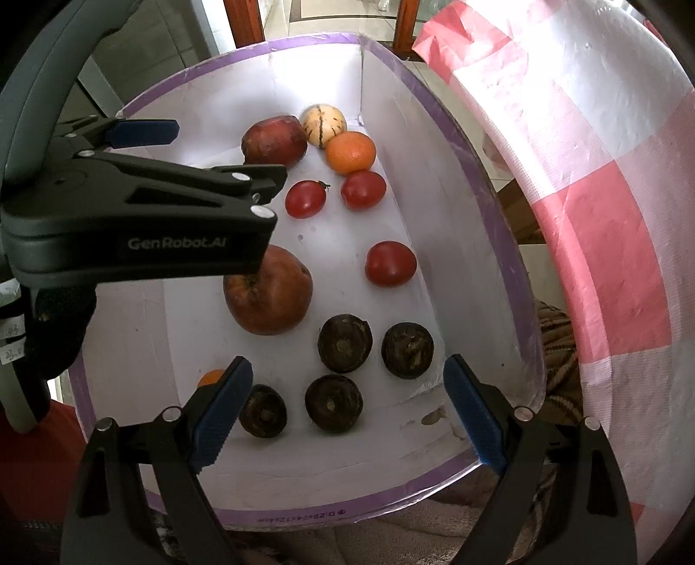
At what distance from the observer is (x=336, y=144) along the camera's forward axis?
224 mm

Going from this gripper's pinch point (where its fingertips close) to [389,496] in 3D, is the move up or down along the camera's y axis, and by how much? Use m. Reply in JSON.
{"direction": "down", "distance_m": 0.045}

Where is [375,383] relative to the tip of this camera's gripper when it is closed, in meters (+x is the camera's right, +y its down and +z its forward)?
(0.020, 0.039, 0.077)

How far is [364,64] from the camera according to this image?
0.631ft

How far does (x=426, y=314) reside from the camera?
222mm

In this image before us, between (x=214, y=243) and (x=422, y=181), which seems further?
(x=422, y=181)

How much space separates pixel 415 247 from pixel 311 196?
10.1 centimetres

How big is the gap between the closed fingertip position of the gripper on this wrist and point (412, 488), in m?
0.068

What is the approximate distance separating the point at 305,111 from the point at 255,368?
0.878ft

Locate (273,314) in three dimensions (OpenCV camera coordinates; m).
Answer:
(-0.049, 0.017, 0.169)

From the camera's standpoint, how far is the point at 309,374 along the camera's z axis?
0.208m

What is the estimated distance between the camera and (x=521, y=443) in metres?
0.055

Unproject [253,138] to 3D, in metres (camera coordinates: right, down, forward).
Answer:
(-0.084, -0.133, 0.201)

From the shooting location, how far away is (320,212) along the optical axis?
0.241 metres

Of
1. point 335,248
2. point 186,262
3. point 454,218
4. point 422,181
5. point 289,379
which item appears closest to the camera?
point 186,262

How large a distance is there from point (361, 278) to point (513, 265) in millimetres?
136

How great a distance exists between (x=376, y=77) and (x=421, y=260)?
0.574ft

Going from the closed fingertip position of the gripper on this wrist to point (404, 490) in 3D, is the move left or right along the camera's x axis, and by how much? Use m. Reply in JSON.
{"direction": "right", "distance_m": 0.021}

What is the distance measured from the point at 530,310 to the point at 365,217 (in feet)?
0.569

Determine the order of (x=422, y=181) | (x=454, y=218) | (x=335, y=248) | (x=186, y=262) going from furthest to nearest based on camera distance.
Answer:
(x=335, y=248), (x=422, y=181), (x=454, y=218), (x=186, y=262)

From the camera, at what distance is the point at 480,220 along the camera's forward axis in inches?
5.12

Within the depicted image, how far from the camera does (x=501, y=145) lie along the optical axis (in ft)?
0.221

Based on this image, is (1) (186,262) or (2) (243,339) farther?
(2) (243,339)

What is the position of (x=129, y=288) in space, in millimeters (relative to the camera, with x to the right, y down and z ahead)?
(-198, 0, 183)

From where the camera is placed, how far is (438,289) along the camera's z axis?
0.674 ft

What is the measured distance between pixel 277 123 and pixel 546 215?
22.7 centimetres

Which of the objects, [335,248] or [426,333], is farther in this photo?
[335,248]
